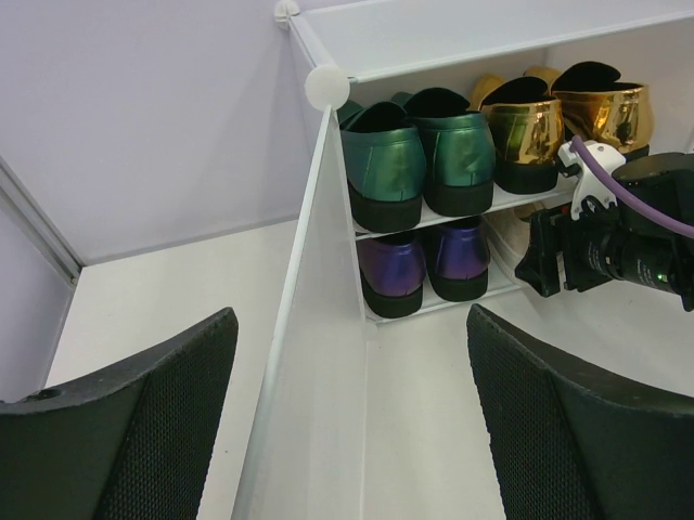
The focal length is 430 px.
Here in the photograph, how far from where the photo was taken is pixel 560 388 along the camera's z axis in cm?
8.1

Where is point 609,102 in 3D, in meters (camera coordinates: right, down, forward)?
(0.271, -0.169, 0.443)

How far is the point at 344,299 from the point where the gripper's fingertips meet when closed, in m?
0.22

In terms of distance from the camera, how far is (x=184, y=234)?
0.74 metres

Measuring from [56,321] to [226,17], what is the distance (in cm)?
53.0

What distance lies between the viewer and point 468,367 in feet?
1.66

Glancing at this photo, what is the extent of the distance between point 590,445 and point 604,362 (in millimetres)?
501

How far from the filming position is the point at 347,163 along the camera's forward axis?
0.44m

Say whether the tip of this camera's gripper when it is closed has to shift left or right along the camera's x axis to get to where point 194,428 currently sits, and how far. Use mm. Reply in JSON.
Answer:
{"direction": "left", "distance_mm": 39}

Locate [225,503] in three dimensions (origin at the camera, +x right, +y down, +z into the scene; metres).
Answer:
(-0.131, 0.246, 0.430)

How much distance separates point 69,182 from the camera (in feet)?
2.09

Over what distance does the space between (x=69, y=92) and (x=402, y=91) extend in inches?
17.43

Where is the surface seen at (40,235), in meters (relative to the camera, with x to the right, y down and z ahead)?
(-0.493, -0.042, 0.664)

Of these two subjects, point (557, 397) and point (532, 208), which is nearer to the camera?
point (557, 397)

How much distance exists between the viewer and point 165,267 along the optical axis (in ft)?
2.25

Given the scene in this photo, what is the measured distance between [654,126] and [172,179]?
652 millimetres

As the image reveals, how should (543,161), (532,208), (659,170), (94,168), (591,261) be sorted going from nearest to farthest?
(659,170), (591,261), (543,161), (532,208), (94,168)

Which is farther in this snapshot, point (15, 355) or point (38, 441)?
point (15, 355)

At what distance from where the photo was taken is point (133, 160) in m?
0.64

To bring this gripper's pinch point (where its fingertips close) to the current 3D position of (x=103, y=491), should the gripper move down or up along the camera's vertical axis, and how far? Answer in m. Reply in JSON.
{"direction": "down", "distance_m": 0.021}

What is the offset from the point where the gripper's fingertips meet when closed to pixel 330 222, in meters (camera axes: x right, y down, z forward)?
(-0.015, -0.047, 0.159)

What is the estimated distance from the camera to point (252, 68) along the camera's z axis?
0.60 meters

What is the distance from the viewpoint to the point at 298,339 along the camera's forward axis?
0.19 meters

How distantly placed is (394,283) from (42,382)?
528 millimetres

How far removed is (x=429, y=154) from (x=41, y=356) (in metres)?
0.61

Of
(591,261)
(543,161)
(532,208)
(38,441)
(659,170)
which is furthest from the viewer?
(532,208)

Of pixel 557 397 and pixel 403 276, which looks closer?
pixel 557 397
